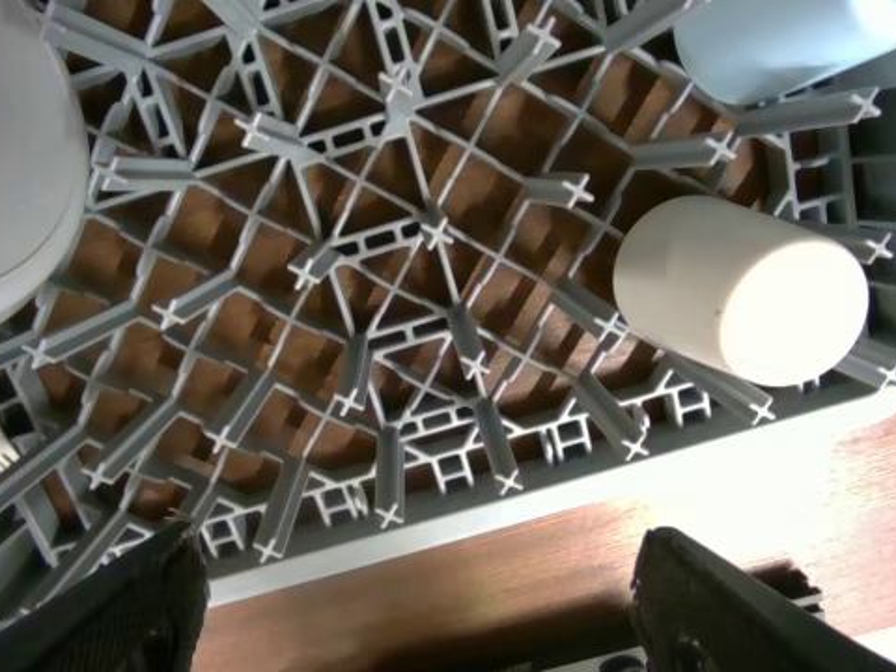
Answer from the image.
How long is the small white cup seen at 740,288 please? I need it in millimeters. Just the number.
101
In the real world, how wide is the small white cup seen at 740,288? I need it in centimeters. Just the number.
6.2
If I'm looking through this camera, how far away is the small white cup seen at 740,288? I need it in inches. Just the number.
8.5
